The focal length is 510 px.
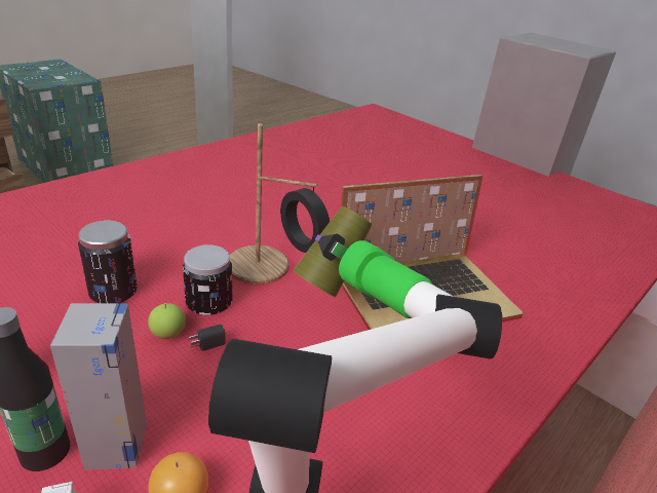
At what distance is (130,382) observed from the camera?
24.65 inches

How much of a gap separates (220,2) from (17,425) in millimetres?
2271

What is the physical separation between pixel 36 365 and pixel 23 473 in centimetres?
16.7

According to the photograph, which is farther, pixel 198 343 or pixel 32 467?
pixel 198 343

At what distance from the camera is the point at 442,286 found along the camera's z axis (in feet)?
3.42

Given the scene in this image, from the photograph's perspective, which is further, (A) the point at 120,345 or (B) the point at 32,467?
(B) the point at 32,467

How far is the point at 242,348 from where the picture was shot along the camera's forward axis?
0.30m

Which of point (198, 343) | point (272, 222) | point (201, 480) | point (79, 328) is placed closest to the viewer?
point (79, 328)

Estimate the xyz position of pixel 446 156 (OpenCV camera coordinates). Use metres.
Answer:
(0.383, -0.293, 1.673)

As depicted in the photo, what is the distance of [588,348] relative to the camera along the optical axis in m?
0.94

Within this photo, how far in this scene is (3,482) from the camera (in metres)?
0.63

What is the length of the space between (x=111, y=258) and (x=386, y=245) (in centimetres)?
52.2

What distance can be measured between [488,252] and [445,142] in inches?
27.57

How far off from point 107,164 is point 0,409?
228.3 cm

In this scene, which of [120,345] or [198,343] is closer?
[120,345]

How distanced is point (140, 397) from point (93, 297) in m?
0.31

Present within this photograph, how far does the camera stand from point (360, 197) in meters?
0.98

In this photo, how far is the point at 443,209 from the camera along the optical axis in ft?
3.49

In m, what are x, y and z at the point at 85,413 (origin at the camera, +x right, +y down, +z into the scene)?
(-0.284, 0.195, 0.600)

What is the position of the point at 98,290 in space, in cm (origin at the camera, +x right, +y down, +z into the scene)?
(-40.4, 7.7, 90.0)

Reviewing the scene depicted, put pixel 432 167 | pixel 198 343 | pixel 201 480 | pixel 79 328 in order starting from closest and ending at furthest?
pixel 79 328 < pixel 201 480 < pixel 198 343 < pixel 432 167

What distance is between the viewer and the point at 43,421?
615 millimetres

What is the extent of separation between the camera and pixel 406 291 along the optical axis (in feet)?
1.89
